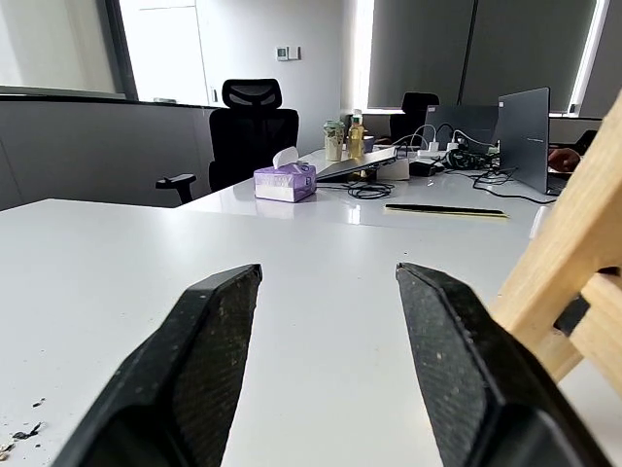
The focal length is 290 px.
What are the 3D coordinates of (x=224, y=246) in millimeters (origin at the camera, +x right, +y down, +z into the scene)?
(-128, -8, 394)

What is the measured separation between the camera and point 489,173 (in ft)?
3.086

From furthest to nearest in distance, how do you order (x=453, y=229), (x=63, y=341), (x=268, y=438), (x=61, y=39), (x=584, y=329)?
1. (x=61, y=39)
2. (x=453, y=229)
3. (x=63, y=341)
4. (x=268, y=438)
5. (x=584, y=329)

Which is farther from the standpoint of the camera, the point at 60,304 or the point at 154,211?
the point at 154,211

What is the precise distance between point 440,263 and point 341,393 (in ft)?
0.757

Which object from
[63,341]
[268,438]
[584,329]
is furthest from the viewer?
[63,341]

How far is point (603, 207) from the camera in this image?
0.281ft

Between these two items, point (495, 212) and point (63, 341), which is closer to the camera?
point (63, 341)

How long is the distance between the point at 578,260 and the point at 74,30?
1947mm

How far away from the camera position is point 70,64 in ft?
4.228

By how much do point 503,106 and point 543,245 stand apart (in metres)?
0.990

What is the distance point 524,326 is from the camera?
0.378 ft

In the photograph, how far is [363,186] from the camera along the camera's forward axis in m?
0.756

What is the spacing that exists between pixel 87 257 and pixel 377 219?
1.380ft

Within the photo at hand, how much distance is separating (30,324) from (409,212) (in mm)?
536

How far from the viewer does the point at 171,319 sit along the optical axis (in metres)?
0.064

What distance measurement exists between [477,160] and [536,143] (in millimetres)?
311

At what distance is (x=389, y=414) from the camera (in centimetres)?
17.6

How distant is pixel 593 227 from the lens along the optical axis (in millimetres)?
89

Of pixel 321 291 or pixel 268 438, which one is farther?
pixel 321 291

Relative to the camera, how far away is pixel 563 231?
99mm

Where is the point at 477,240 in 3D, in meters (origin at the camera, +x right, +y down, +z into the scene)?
(0.229, -0.018, 0.432)

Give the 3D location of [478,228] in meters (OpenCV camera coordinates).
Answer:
(0.257, -0.040, 0.482)
